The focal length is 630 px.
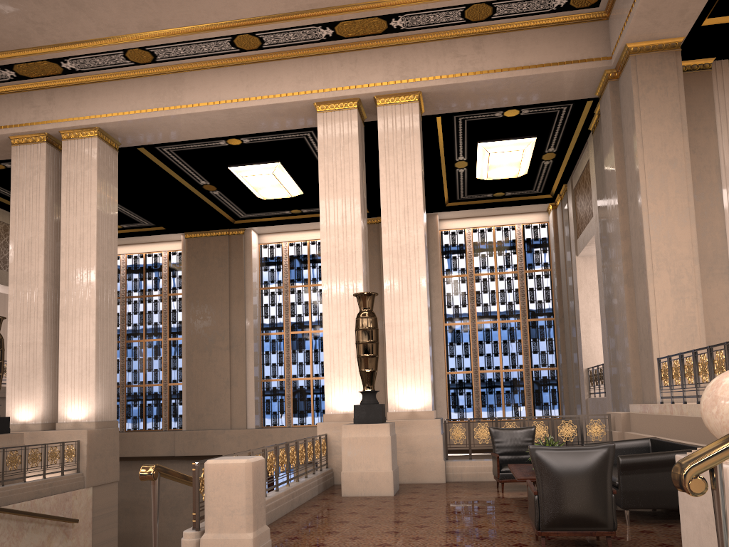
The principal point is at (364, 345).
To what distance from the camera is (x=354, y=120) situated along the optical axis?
10.6 m

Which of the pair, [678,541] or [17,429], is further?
[17,429]

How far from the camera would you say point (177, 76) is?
11.0m

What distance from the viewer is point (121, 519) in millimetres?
17984

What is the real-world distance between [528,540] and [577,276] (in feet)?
33.4

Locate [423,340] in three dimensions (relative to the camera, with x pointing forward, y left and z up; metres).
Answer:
(10.02, -0.95, 0.09)

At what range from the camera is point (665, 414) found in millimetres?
7577

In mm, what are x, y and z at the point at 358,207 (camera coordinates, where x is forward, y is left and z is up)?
(10399, 100, 2286)

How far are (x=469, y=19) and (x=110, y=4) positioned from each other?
18.0ft

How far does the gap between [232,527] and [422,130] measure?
9.17 metres

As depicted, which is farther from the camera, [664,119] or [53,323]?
[53,323]

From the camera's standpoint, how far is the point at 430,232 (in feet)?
56.0

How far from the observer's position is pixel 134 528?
17891mm

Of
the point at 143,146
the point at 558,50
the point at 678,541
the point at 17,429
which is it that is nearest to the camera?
the point at 678,541

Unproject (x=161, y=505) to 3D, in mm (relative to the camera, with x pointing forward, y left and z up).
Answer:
(17826, 5777, -4540)

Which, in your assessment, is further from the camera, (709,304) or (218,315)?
(218,315)

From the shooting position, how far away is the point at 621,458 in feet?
19.2

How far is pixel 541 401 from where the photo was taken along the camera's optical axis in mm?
16752

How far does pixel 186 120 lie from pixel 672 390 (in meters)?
8.98

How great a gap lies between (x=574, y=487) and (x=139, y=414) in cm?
1608

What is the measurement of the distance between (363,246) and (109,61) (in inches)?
214

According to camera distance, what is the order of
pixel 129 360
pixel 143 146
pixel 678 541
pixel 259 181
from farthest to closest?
pixel 129 360 > pixel 259 181 > pixel 143 146 > pixel 678 541

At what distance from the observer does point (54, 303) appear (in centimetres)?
1149
